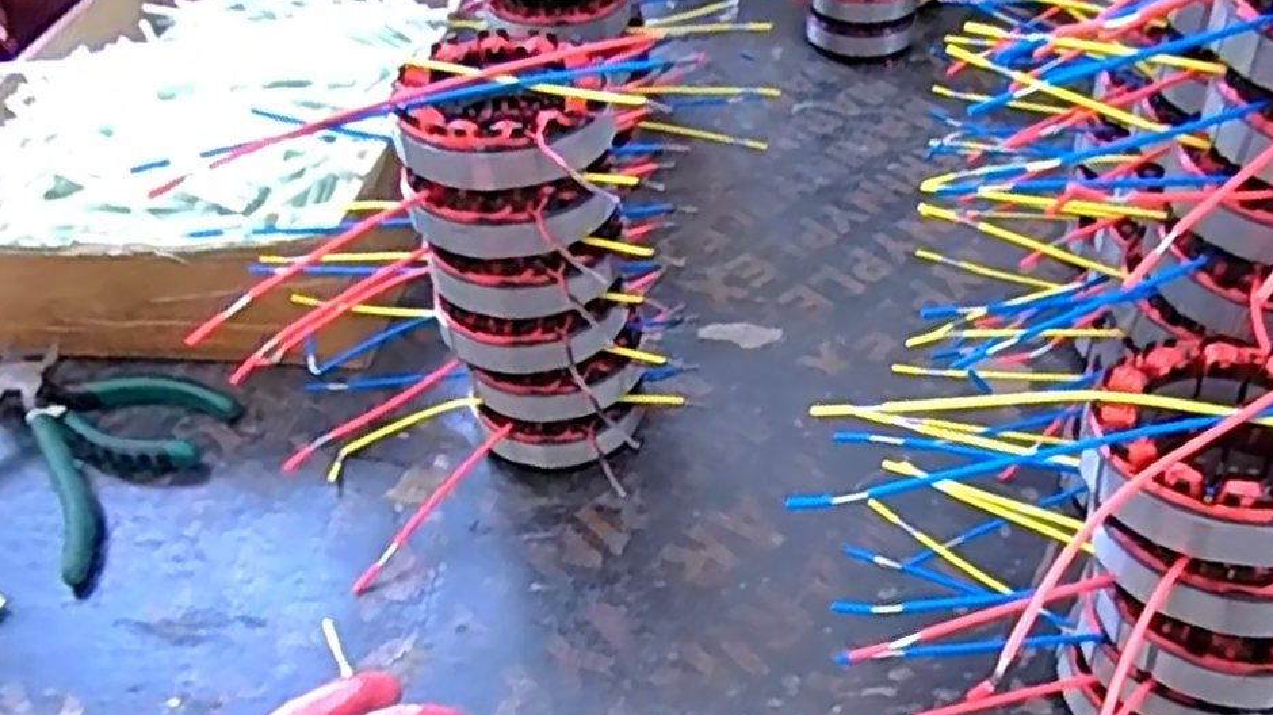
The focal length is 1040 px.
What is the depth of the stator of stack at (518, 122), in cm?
41.6
